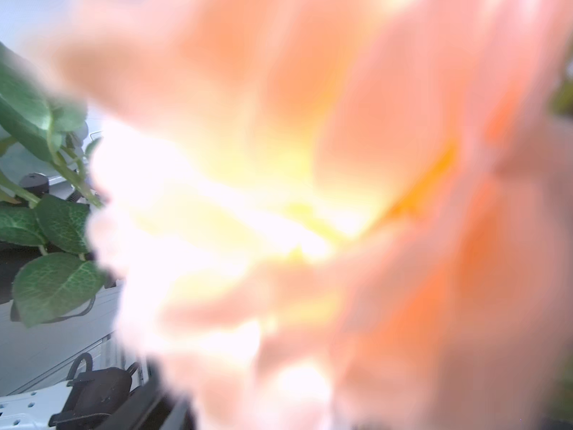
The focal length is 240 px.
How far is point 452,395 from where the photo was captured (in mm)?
65

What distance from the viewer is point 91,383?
1.197 ft

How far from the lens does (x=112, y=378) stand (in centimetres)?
37.7

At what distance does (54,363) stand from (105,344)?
0.113 metres

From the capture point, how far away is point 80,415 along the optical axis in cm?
33.9

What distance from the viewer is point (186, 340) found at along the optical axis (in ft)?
0.347

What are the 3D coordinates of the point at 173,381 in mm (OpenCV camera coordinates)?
(-39, 54, 87)

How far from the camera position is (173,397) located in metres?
0.086

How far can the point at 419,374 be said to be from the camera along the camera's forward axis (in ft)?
0.269

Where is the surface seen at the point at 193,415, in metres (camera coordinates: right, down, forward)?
(-0.034, 0.068, 0.090)

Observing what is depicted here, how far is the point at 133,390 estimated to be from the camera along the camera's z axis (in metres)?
0.377

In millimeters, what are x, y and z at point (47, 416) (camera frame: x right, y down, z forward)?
(-315, 247, 337)

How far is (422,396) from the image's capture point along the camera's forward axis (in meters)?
0.079
